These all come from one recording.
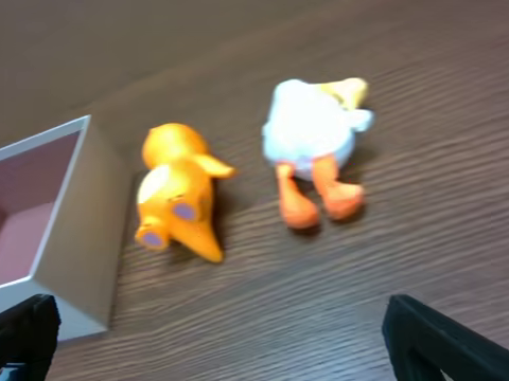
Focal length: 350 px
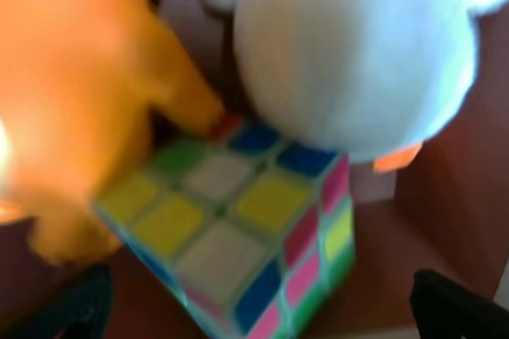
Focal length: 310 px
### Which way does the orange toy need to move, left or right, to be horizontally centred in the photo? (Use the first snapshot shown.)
right

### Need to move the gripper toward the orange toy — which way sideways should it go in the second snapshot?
left

